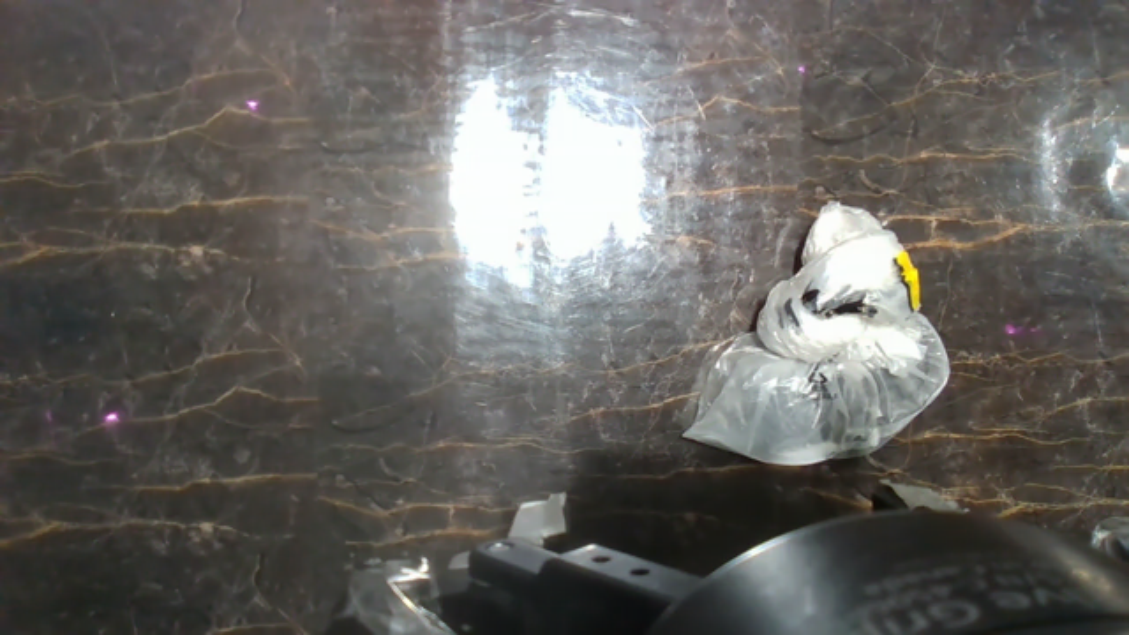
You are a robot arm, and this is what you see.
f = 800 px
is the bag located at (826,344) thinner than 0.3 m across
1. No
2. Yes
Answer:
2. Yes
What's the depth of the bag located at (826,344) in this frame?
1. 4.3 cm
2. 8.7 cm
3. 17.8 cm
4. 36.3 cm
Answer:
4. 36.3 cm
